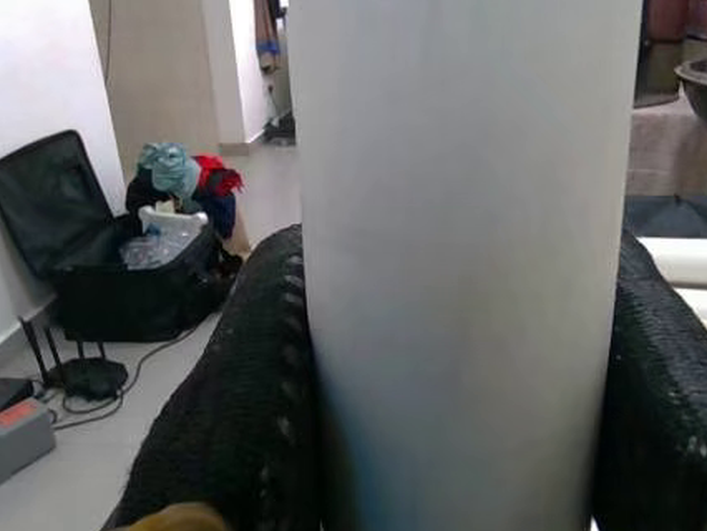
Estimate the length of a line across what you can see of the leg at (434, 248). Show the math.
Physical size ≈ 3.0 cm
Edges: (306, 248), (618, 248)
Apparent size = 618 - 306 = 312 px
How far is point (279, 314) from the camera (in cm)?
7.1
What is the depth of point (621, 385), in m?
0.065
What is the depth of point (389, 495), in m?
0.066
